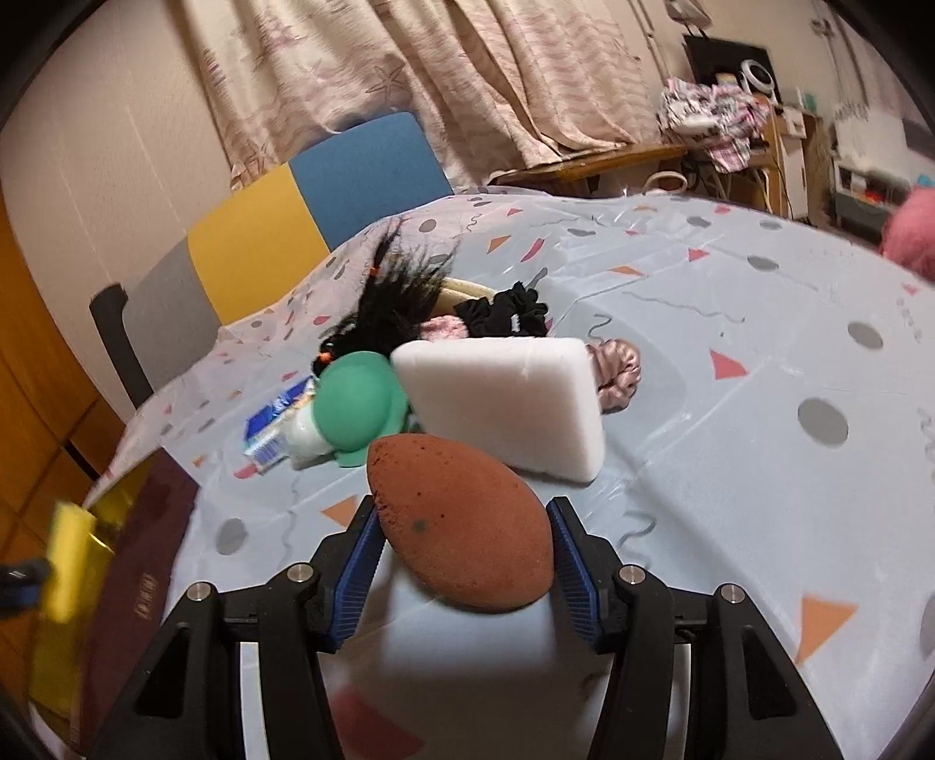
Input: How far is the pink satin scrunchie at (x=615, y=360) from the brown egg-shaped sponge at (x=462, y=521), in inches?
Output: Around 4.0 inches, point to point.
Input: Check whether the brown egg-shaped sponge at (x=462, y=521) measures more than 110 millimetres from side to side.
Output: no
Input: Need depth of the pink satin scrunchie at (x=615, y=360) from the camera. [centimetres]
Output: About 15.0 centimetres from the camera.
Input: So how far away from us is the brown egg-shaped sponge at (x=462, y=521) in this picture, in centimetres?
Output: Roughly 9.7 centimetres from the viewpoint.
